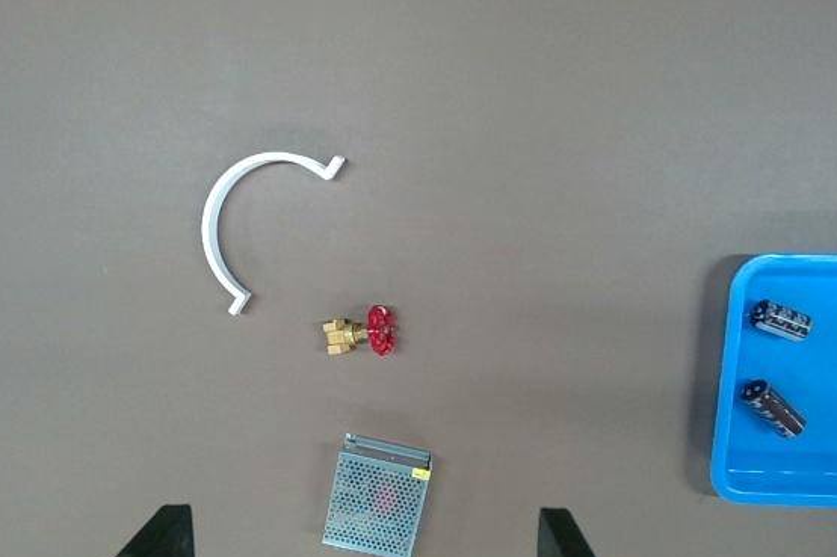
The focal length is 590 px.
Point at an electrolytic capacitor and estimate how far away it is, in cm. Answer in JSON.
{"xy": [781, 417], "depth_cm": 59.8}
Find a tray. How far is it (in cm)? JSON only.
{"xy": [828, 373], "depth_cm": 61.4}
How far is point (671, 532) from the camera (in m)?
0.66
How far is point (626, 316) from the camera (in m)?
0.62
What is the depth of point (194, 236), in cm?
63.0
